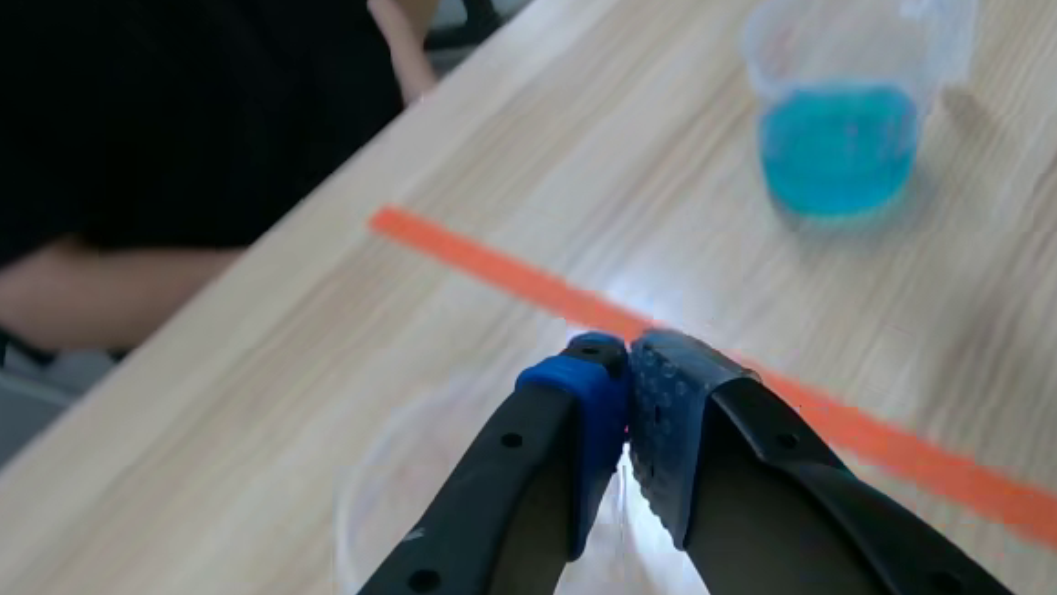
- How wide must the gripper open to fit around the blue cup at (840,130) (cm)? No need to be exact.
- The blue cup at (840,130): about 7 centimetres.
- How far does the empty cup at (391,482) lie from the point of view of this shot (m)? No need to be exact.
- 0.25 metres from the camera.
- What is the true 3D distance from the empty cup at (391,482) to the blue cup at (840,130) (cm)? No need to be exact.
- Around 24 centimetres, point to point.
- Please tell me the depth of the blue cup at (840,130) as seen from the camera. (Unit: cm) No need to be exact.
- The blue cup at (840,130) sits about 32 centimetres away.
